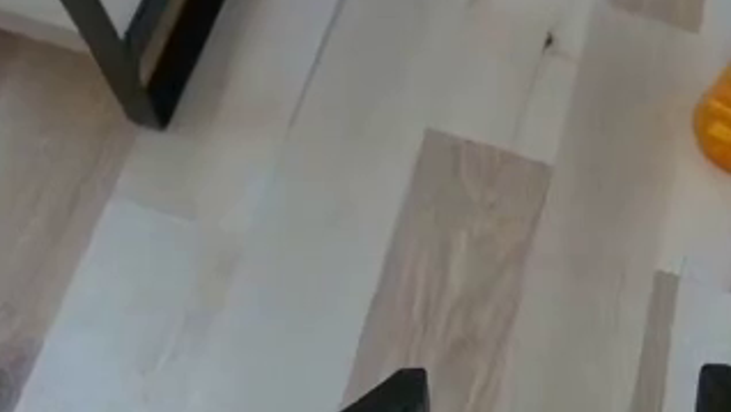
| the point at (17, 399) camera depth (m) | 0.228 |
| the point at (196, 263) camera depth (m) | 0.243 |
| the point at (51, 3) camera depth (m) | 0.222 |
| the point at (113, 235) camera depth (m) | 0.246 |
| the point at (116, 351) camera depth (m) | 0.233 |
